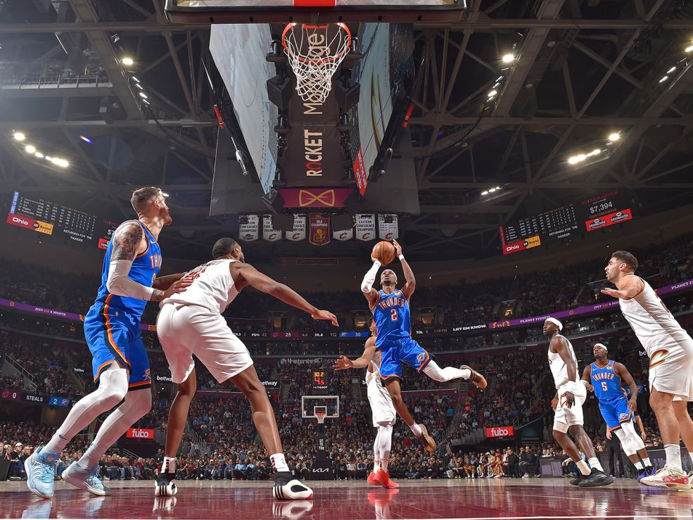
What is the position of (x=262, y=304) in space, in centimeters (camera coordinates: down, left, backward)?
(316, 595, -3694)

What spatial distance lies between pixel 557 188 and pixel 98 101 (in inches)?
856

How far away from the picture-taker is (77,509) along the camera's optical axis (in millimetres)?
3184

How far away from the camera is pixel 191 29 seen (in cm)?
1520

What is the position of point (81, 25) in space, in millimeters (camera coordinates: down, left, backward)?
(-6120, 6924, -13642)

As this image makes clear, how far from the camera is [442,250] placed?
36122mm

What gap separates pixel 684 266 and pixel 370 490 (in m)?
25.9

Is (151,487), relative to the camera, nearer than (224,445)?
Yes

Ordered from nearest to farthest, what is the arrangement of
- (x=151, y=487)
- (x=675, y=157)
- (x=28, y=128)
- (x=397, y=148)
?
(x=151, y=487) → (x=397, y=148) → (x=28, y=128) → (x=675, y=157)

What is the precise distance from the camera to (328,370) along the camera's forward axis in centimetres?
3290

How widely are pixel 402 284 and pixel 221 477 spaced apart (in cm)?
1943

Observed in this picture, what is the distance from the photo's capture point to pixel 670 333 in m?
5.09

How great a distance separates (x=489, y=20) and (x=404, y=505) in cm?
1332

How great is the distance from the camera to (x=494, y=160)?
25001 mm

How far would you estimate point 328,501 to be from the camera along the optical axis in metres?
4.00

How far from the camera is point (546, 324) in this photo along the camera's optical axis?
745 centimetres

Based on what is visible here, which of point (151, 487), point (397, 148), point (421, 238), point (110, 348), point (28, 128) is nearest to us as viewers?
point (110, 348)

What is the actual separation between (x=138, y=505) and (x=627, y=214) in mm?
22737

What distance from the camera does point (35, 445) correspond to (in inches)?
890

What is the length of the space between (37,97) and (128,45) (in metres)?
4.65

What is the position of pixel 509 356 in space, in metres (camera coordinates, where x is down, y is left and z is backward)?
(5.87, -9.94, -31.24)

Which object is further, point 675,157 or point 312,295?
point 312,295

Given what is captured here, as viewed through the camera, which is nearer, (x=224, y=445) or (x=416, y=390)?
(x=224, y=445)
